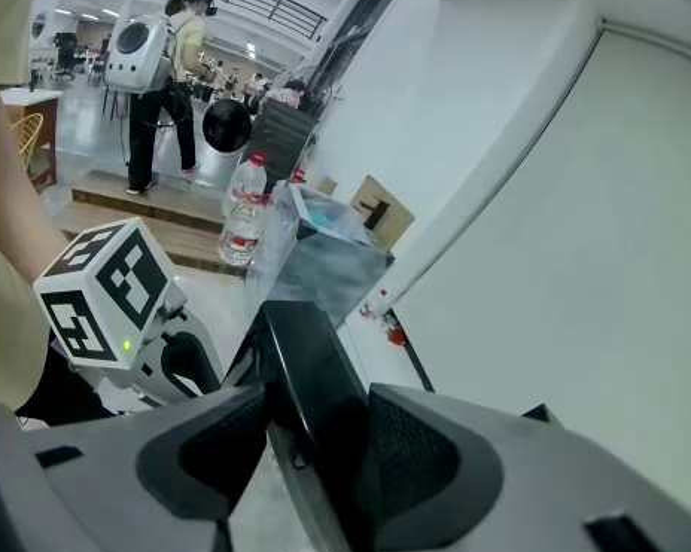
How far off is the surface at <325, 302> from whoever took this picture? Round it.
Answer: ~4 ft
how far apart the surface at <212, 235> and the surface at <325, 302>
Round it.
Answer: ~3 ft
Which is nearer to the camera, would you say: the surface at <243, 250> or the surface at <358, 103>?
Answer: the surface at <243, 250>
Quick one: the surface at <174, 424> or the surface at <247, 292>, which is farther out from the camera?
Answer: the surface at <247, 292>
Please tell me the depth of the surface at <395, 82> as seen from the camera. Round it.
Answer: ~5 ft
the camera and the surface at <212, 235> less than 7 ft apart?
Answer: yes
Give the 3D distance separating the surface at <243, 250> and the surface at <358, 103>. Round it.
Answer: ~6 ft
